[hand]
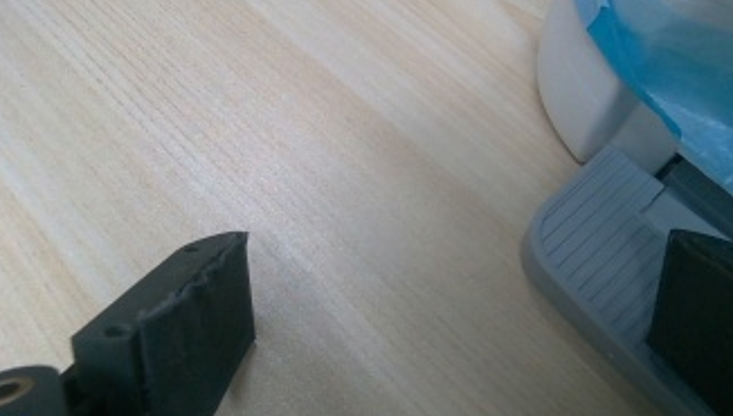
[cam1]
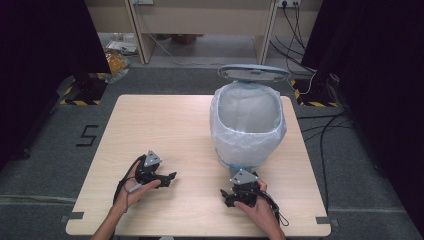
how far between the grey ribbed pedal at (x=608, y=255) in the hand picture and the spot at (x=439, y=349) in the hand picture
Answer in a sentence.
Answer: From the grey ribbed pedal at (x=608, y=255) in the hand picture to the spot at (x=439, y=349) in the hand picture it is 4.4 cm.
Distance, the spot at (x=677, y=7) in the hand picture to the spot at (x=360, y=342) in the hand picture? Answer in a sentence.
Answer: The spot at (x=360, y=342) in the hand picture lies at a distance from the spot at (x=677, y=7) in the hand picture of about 8.9 cm.
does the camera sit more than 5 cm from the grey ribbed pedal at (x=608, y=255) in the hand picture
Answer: Yes
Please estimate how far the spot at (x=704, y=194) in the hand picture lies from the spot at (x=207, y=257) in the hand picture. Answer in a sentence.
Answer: The actual distance between the spot at (x=704, y=194) in the hand picture and the spot at (x=207, y=257) in the hand picture is close to 9.4 cm.
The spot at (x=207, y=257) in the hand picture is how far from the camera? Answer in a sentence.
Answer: Relative to the camera, the spot at (x=207, y=257) in the hand picture sits at a depth of 7.7 cm.
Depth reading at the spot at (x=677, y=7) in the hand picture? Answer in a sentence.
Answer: The spot at (x=677, y=7) in the hand picture is at a depth of 8.3 cm.
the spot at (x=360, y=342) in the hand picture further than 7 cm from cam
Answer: Yes
